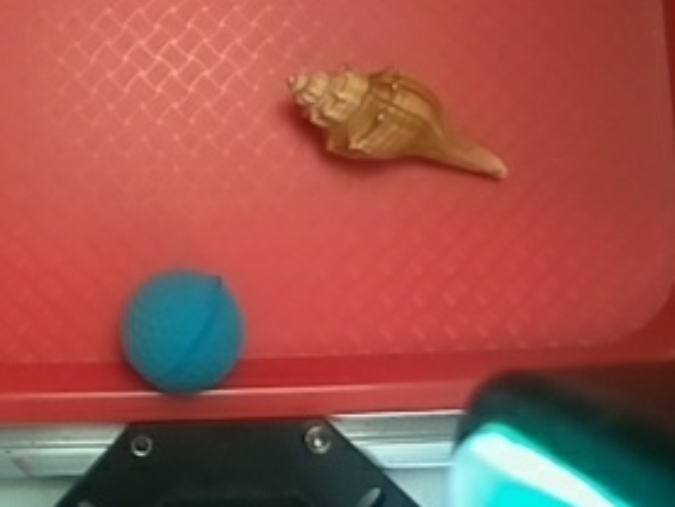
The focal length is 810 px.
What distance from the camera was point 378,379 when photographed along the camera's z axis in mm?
292

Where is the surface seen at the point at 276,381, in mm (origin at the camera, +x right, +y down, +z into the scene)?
(-20, 44, 283)

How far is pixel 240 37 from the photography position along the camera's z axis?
0.29 meters

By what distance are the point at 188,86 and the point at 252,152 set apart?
1.30 inches

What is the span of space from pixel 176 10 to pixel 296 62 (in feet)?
0.15

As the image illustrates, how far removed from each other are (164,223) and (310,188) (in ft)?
0.18

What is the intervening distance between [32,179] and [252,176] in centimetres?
7.9

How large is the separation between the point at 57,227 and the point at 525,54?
184 millimetres

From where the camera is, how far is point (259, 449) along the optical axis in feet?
0.88

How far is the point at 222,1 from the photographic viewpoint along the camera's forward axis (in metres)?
0.29

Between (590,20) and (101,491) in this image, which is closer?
(101,491)

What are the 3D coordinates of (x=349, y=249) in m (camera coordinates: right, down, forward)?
(0.005, -0.001, 0.298)

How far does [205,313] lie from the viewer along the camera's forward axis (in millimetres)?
258

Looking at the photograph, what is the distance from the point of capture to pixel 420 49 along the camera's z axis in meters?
0.30

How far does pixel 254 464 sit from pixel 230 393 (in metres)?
0.03

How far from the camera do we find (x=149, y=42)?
0.28 m

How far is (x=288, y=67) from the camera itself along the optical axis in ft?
0.96

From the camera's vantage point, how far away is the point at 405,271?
0.30 meters

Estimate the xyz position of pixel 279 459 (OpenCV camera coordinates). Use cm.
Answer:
(-1.8, 6.7, 26.7)
